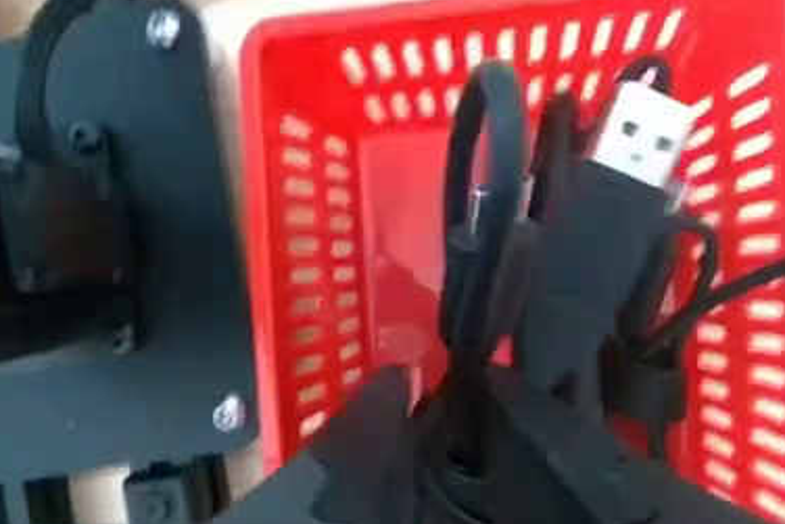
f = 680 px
**how much further does the gripper need to advance to be level with the plug at (x=652, y=120)**
45mm

**how much further does the gripper need to advance to be level with the red basket at (x=353, y=74)**
71mm

**Which way must you shift to be aligned with the plug at (x=652, y=120): left or right?**
right

**Tell me whether the red basket at (x=353, y=74) sits left of the fingers.**
yes

